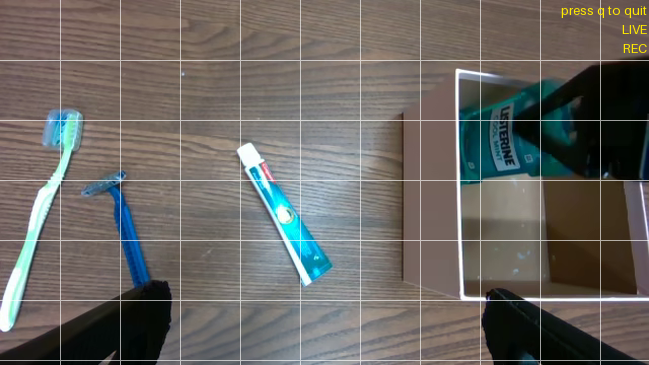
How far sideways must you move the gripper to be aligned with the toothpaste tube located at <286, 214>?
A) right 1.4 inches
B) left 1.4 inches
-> B
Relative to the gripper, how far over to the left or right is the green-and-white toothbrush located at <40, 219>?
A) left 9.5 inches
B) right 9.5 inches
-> A
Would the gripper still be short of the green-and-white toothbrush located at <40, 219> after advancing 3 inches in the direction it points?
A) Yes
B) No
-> A
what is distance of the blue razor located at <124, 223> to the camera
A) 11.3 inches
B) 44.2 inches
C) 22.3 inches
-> A
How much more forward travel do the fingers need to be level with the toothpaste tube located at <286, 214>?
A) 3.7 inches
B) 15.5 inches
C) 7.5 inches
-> C
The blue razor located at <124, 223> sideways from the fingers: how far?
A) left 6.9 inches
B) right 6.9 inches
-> A
